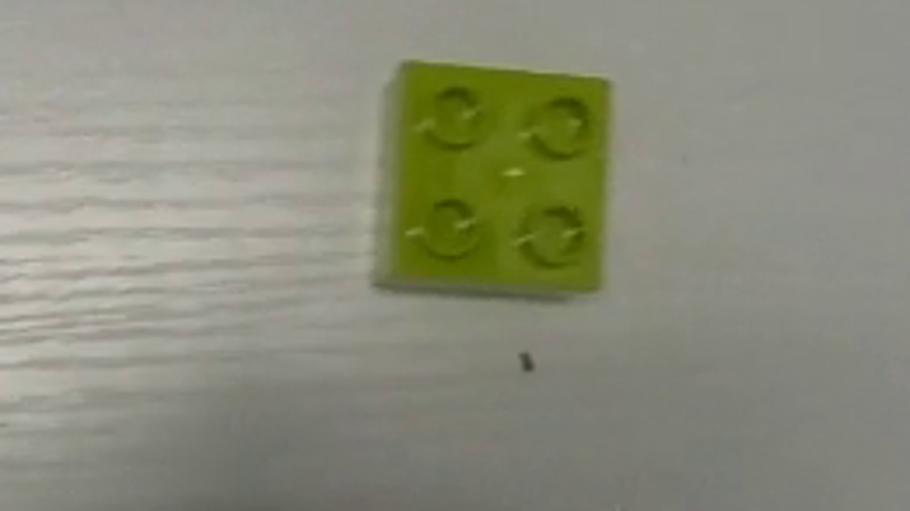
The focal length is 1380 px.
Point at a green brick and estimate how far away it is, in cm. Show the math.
Pixel: (495, 208)
Edge pixels: (388, 173), (605, 186)
Size in pixels = sqrt((605 - 388)^2 + (186 - 173)^2) = 217 px
True size ≈ 3.2 cm
Depth = focal length * true size / size in pixels = 1380 * 3.2 / 217 = 20.4 cm
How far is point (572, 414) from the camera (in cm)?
22.0
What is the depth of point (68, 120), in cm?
21.0
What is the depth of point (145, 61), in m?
0.211
